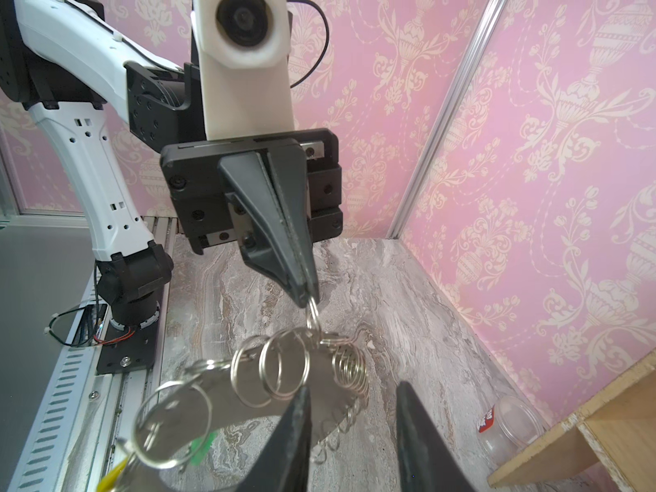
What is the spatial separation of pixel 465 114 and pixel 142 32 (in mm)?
807

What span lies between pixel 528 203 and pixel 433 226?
0.312m

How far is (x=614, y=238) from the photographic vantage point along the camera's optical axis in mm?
478

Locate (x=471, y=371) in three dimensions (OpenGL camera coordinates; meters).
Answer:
(0.340, -0.276, -0.627)

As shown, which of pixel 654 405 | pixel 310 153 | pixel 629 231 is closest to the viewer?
pixel 310 153

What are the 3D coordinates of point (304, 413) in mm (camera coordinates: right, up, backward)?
(-6, -45, -81)

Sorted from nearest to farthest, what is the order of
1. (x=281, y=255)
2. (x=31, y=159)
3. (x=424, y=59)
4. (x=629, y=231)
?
1. (x=281, y=255)
2. (x=629, y=231)
3. (x=31, y=159)
4. (x=424, y=59)

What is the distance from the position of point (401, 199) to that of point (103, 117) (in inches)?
32.65

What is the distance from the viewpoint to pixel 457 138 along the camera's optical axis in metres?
0.822

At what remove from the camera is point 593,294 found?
0.508 meters

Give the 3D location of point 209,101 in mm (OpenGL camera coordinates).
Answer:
(-60, 70, -147)

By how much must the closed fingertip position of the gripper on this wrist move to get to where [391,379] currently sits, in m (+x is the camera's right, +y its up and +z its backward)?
(0.125, -0.206, -0.466)

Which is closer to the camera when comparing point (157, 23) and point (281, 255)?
point (281, 255)

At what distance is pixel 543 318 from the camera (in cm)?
59.1

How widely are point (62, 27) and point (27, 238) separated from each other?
19.27 inches

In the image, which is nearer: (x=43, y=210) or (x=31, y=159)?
(x=31, y=159)

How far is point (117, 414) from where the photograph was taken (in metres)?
0.419

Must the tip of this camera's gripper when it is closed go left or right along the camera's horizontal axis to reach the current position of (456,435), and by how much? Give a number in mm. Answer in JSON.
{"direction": "right", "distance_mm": 233}

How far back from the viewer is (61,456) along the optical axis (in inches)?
14.64

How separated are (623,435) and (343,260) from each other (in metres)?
0.631

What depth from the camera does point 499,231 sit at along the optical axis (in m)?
0.692

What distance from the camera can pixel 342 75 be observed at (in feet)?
2.295

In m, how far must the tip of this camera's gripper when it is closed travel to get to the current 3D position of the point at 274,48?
0.133

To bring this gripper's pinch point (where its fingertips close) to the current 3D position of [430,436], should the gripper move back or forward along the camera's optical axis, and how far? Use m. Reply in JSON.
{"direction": "back", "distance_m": 0.028}

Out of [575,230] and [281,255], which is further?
[575,230]

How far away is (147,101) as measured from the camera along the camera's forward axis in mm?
245

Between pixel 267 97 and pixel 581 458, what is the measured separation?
0.664m
